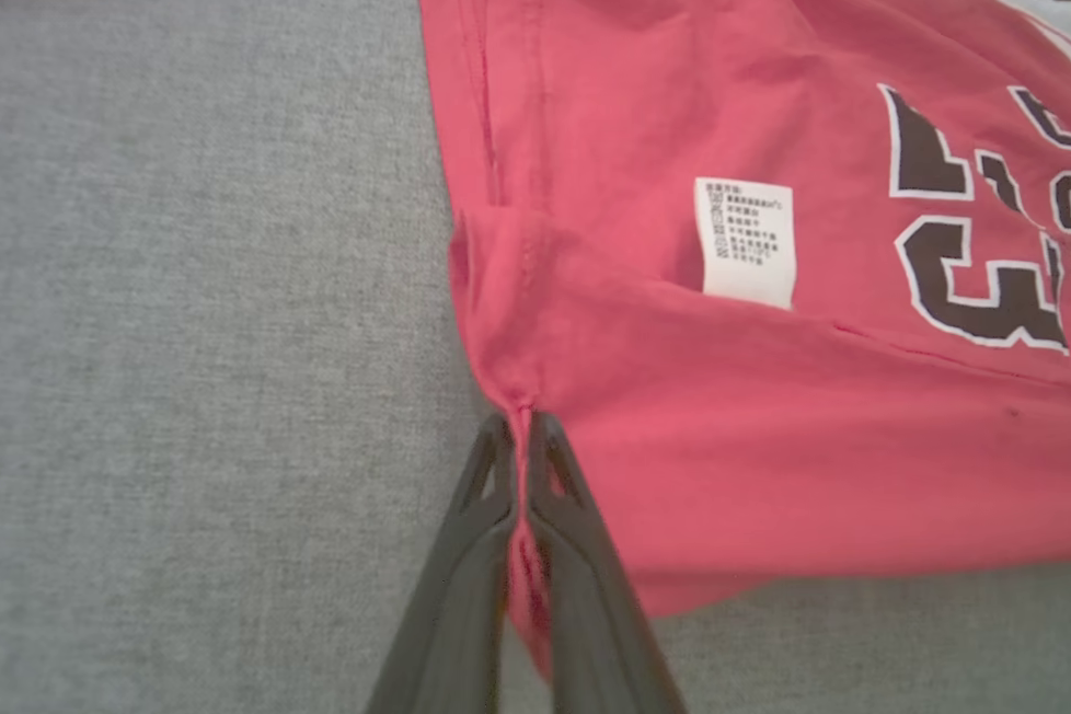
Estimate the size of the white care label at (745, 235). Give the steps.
Real size ≈ 3.0 cm
Opposite edges: (742, 181), (750, 300)
Size in the image = √((750 - 742)² + (300 - 181)²) = 119 px
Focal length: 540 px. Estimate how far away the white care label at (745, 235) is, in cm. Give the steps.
Depth = focal length × real size / size in the image = 540 × 3.0 / 119 = 13.6 cm
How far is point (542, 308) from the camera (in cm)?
11.3
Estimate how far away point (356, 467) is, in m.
0.115
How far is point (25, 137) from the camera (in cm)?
11.6
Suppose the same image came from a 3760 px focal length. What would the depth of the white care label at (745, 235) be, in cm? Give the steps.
Depth = focal length × real size / size in the image = 3760 × 3.0 / 119 = 94.8 cm
